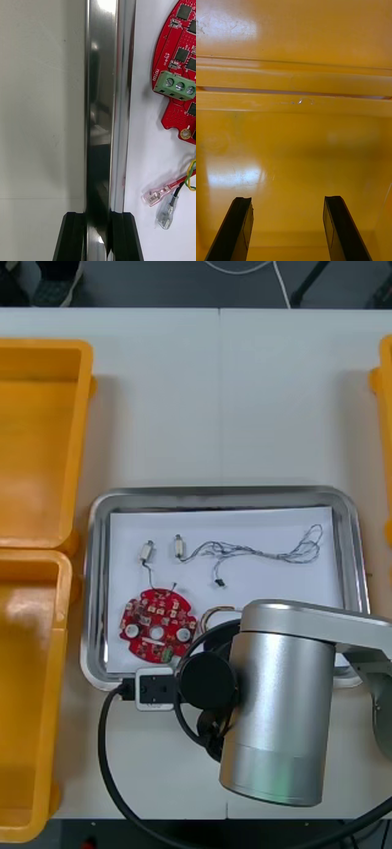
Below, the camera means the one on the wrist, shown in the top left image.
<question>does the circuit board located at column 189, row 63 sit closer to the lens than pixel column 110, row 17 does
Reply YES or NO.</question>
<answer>NO</answer>
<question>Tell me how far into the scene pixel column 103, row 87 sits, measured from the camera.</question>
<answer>7 centimetres</answer>
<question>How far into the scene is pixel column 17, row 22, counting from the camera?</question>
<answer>9 centimetres</answer>
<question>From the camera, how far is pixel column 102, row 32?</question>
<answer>7 centimetres</answer>
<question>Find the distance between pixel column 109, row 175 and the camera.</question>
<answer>8 centimetres</answer>
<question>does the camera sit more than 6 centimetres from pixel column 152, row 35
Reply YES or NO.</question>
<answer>YES</answer>
